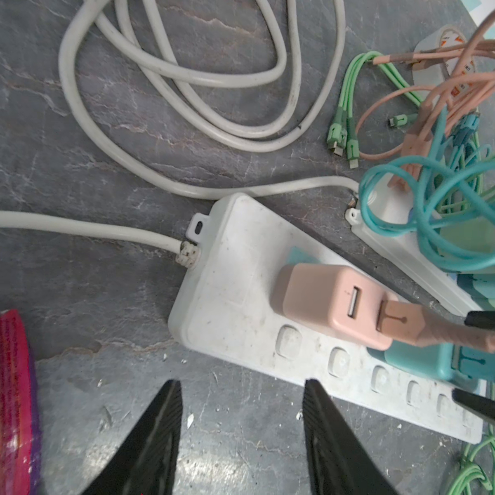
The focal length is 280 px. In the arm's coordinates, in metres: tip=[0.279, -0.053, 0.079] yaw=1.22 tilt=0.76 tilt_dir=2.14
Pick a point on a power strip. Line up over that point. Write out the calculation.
Power strip: at (225, 322)
Where the gripper would land: (178, 350)
Error right in the picture: about 0.013 m
Error up in the picture: about 0.017 m
Picture right, in the arm's axes = (cos(yaw), sin(yaw)) = (cos(1.22), sin(1.22)) = (0.344, 0.939)
Picture up, in the arm's axes = (-sin(yaw), cos(yaw)) = (-0.939, 0.344)
Move = error right * picture right + error up * picture up = 0.013 * (0.344, 0.939) + 0.017 * (-0.939, 0.344) = (-0.011, 0.018) m
Goal = tip + move = (0.279, -0.053) + (-0.011, 0.018) = (0.268, -0.035) m
Length of the move = sqrt((-0.011)^2 + 0.018^2) = 0.021 m
Lined up to begin with (within 0.02 m)? 0.021 >= 0.02, so no
